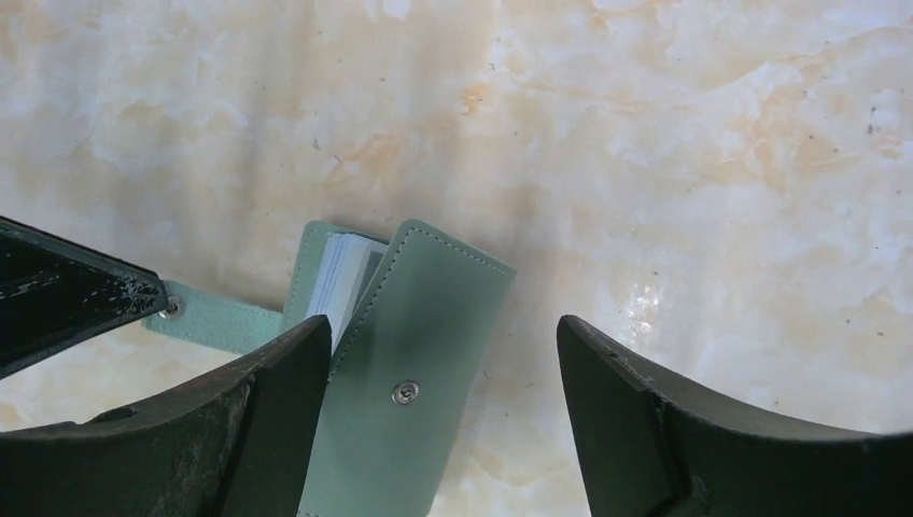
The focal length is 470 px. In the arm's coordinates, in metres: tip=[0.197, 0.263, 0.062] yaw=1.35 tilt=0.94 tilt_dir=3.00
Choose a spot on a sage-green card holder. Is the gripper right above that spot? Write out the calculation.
Sage-green card holder: pixel (417, 336)
Going straight down, the gripper lands at: (444, 325)
Error right in the picture ≈ -0.009 m
Error up in the picture ≈ -0.003 m
Picture right, in the arm's axes = (cos(yaw), sin(yaw)) = (cos(1.35), sin(1.35)) = (0.219, 0.976)
Picture up, in the arm's axes = (-sin(yaw), cos(yaw)) = (-0.976, 0.219)
Move = error right × picture right + error up × picture up = -0.009 × (0.219, 0.976) + (-0.003) × (-0.976, 0.219) = (0.001, -0.009) m
New position = tip + move = (0.197, 0.263) + (0.001, -0.009) = (0.198, 0.254) m
Length of the move = √(0.001² + (-0.009)²) = 0.009 m
Lined up (within 0.02 m)? 0.009 < 0.02, so yes
